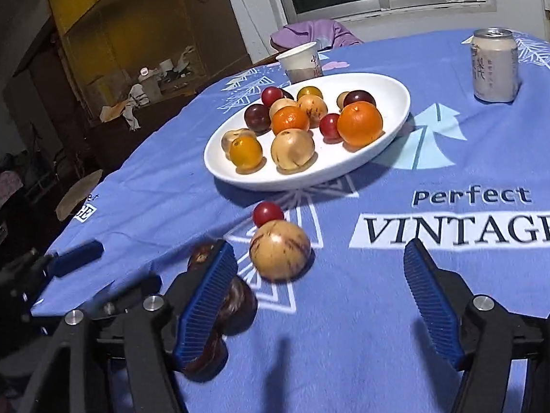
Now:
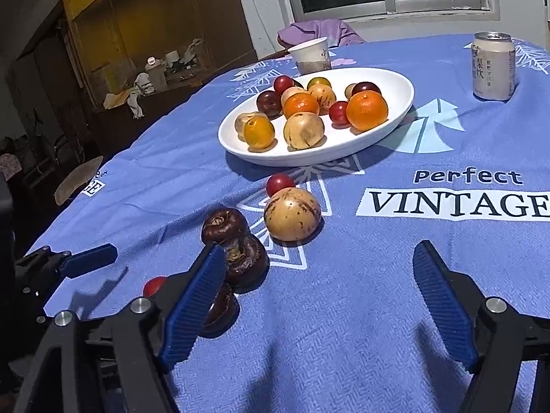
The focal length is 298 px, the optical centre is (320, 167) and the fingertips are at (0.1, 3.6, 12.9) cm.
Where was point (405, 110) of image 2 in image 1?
[402, 120]
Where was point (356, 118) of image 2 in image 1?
[348, 133]
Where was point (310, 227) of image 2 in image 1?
[299, 264]
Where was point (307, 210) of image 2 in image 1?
[294, 248]
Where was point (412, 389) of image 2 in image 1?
out of view
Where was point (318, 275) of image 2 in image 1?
[307, 319]
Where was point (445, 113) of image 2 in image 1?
[445, 121]
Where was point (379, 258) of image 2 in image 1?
[374, 299]
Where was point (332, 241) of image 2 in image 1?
[323, 278]
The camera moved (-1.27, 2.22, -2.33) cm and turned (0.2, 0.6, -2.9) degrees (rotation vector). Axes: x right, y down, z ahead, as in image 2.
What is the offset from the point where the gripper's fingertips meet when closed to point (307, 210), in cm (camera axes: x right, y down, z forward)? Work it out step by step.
Match in image 1: (294, 248)
Lens distortion: small
With the camera's turn undone = (294, 248) rotated by (-0.2, -0.6, 2.9) degrees = (287, 248)
Disparity in y = 248 - 210 = 38 px
Pixels from centre = 248 - 167 = 81 px
Depth = (focal length * move down - pixels from centre * move ahead) / disparity = (298 * 2.22 - 81 * (-2.33)) / 38 = (661.56 - (-188.73)) / 38 = 850.29 / 38 = 22.4 cm
Right of the camera = (x - centre x) * depth / focal length = (307 - 320) * 22.4 / 298 = -1.0 cm
Down from the camera = (y - centre y) * depth / focal length = (210 - 167) * 22.4 / 298 = 3.2 cm
Offset = (right, down, depth) - fingertips = (-1.0, 3.2, 22.4) - (0.1, 3.6, 12.9) = (-1.1, -0.4, 9.5) cm
Between the fingers? no
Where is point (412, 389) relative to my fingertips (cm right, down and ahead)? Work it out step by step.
Match in image 1: out of view, so can't triangulate
Estimated depth ~ 11.5 cm
Right of the camera ~ 4.7 cm
Down from the camera ~ 11.3 cm
Offset = (right, down, depth) - fingertips = (4.7, 11.3, 11.5) - (0.1, 3.6, 12.9) = (4.6, 7.7, -1.4) cm
Between the fingers? no
